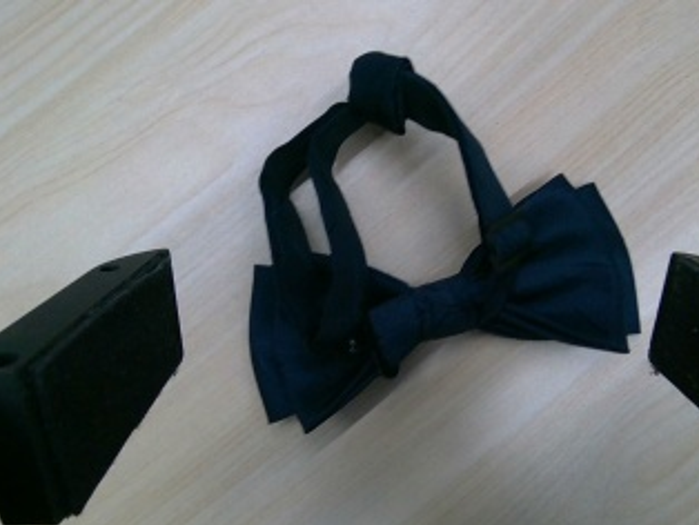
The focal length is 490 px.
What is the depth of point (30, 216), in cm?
16.2
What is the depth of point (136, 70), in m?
0.165
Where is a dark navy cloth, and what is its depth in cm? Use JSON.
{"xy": [542, 285], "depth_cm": 14.1}
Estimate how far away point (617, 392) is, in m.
0.149
